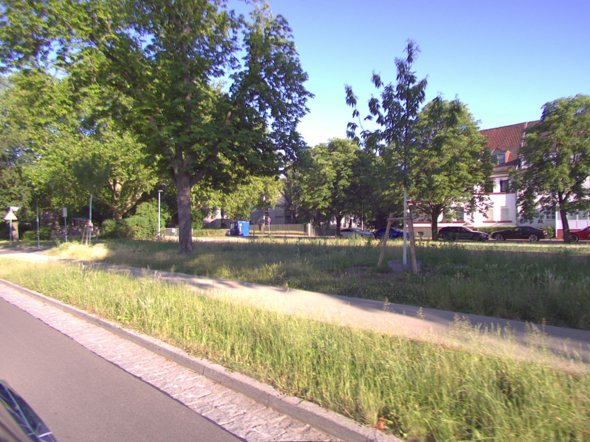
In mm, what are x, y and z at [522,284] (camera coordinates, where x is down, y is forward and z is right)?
(1108, 6466, 4083)

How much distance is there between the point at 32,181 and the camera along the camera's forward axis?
32.4 meters

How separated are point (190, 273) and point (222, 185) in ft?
28.4

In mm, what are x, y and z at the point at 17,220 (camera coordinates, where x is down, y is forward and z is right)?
(-92, 36091, -26506)

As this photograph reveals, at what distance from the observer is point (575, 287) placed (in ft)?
18.8

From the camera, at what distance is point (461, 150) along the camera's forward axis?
98.5 ft

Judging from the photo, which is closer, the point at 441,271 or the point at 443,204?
the point at 441,271

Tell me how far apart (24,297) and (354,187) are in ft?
109

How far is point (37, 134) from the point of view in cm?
3498

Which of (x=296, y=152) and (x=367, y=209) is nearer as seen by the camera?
(x=296, y=152)

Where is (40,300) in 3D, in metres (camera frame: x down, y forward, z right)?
(1.64, 8.03, -5.42)

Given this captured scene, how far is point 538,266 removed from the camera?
891 cm

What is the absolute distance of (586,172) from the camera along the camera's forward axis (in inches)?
946

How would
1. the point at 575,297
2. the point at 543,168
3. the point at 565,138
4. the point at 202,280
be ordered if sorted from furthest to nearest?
the point at 543,168, the point at 565,138, the point at 202,280, the point at 575,297

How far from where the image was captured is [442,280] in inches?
295

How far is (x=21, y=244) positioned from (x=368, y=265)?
140 ft

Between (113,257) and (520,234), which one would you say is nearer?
(113,257)

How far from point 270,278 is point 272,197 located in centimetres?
5095

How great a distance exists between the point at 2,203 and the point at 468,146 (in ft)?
139

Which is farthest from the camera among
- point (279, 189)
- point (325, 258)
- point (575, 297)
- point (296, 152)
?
point (279, 189)

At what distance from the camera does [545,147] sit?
2599 cm

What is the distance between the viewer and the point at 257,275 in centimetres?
987

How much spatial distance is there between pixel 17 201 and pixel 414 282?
42.2 meters
